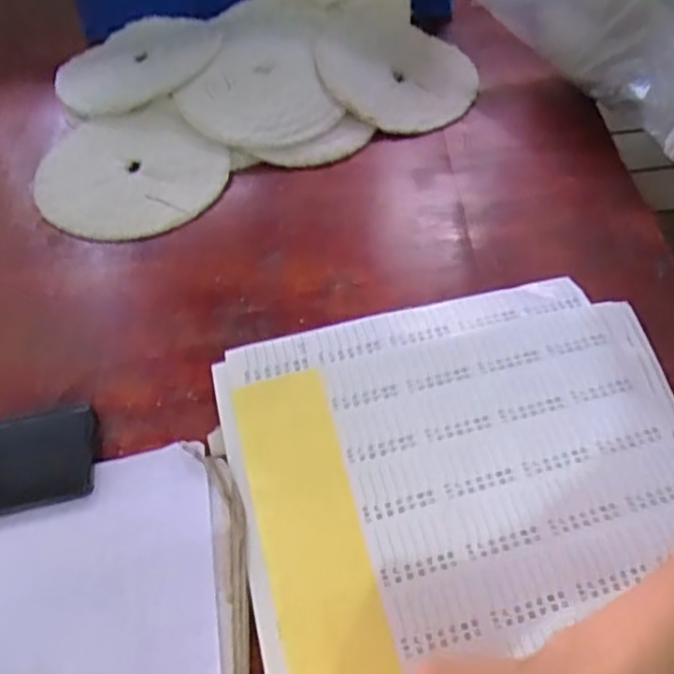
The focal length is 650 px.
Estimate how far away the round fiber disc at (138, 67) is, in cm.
73.3
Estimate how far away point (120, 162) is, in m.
0.646
